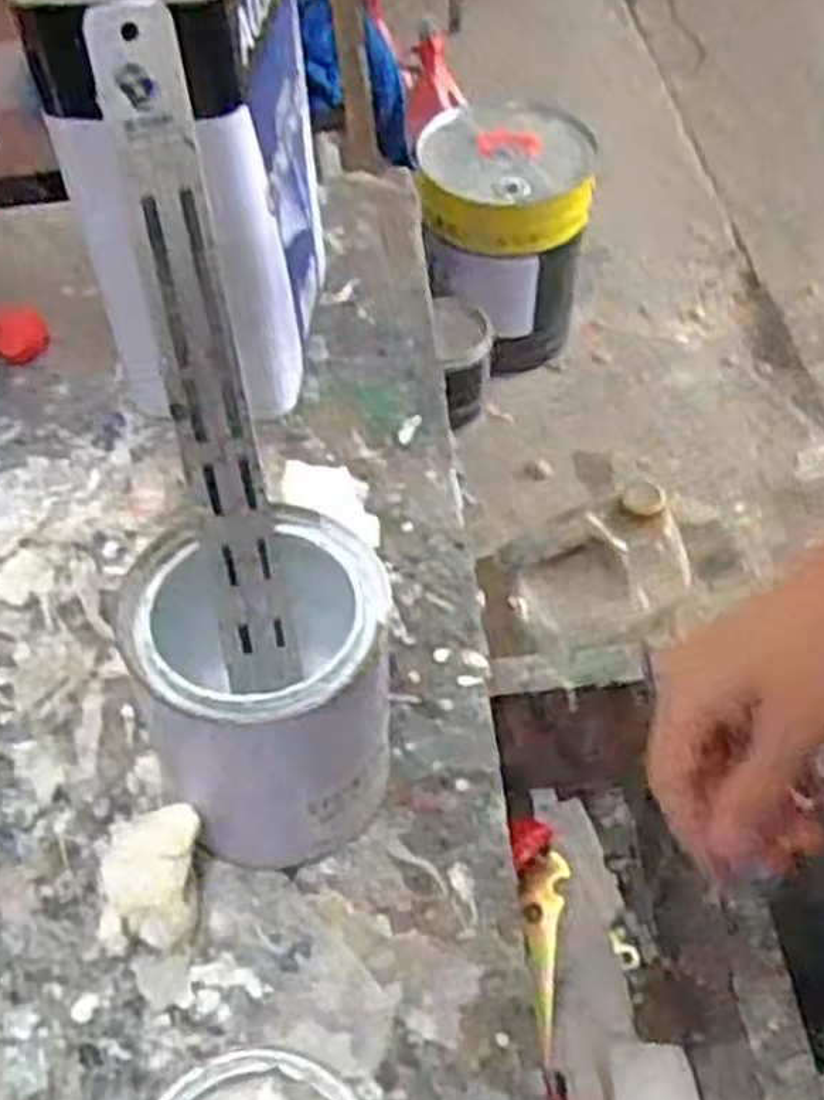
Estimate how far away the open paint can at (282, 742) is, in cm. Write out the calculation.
Edge pixels: (277, 506), (277, 872)
Actual size ≈ 16.1 cm
Size in the image = 872 - 506 = 366 px
Focal length ≈ 1140 px
Depth = focal length * actual size / size in the image = 1140 * 16.1 / 366 = 50.1 cm
